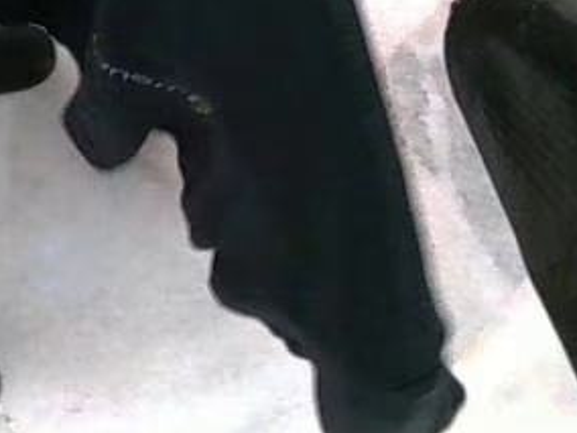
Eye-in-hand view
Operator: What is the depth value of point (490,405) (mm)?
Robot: 755 mm
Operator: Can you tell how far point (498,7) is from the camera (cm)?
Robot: 9.5 cm
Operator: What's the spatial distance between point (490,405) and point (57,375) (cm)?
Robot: 37.2 cm
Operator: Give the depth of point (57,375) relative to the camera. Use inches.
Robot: 27.6 in
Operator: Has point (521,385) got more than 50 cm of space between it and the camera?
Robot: yep
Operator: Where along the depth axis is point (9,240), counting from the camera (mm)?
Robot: 709 mm
